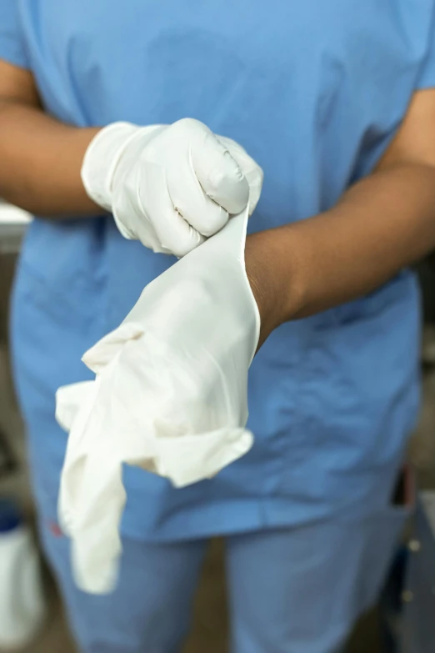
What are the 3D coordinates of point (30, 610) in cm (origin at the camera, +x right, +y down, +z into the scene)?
(-37, 56, 123)

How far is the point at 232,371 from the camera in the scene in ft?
1.19

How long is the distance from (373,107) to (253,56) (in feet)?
0.41

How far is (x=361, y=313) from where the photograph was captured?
2.18ft

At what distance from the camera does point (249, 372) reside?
2.10 ft

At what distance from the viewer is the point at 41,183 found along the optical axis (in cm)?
57

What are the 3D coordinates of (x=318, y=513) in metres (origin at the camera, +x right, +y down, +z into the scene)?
(0.11, 0.21, 0.70)

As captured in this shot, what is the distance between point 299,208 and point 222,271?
23 centimetres

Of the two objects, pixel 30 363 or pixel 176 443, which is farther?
pixel 30 363

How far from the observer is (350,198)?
0.55 meters

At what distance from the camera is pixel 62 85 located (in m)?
0.58

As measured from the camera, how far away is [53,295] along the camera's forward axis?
65 cm

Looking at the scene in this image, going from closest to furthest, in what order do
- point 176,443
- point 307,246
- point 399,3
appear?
1. point 176,443
2. point 307,246
3. point 399,3

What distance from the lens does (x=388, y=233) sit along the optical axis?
542mm

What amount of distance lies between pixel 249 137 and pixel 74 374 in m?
0.30

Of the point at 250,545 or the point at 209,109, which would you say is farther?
the point at 250,545

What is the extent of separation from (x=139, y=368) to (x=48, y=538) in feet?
1.77

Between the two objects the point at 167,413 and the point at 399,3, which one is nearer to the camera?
the point at 167,413

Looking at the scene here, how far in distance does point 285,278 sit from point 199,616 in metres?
1.04

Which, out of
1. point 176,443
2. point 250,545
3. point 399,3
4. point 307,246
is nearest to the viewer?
point 176,443

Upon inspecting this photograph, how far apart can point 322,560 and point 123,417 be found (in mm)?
497

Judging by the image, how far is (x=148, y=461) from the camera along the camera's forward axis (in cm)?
34

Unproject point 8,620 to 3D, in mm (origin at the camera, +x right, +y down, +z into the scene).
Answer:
(-397, 558, 1193)
